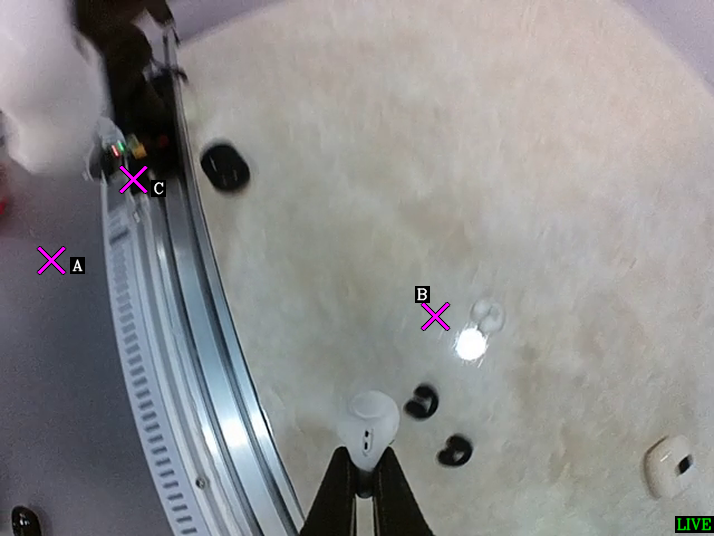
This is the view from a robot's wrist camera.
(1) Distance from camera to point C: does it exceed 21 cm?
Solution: yes
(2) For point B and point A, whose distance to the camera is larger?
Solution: point A
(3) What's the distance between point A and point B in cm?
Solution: about 44.9 cm
